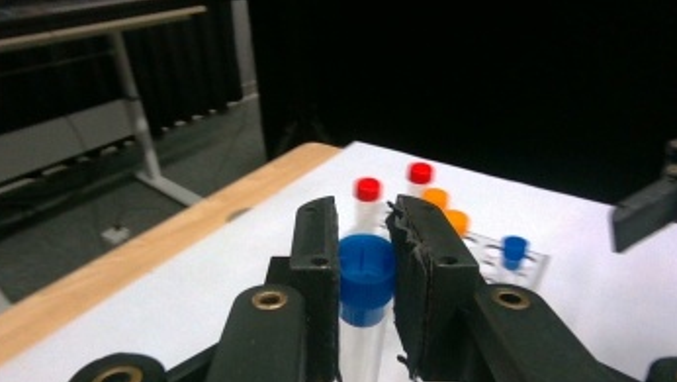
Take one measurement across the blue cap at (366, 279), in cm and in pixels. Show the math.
True span ≈ 2.1 cm
Edge pixels: (366, 236), (366, 326)
Span in the image = 326 - 236 = 90 px
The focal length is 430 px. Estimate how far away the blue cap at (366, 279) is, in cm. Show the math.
Depth = focal length · true span / span in the image = 430 · 2.1 / 90 = 10.0 cm
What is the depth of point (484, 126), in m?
0.97
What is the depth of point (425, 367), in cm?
8.1
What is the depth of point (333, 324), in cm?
7.8
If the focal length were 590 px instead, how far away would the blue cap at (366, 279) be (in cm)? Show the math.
Depth = focal length · true span / span in the image = 590 · 2.1 / 90 = 13.8 cm
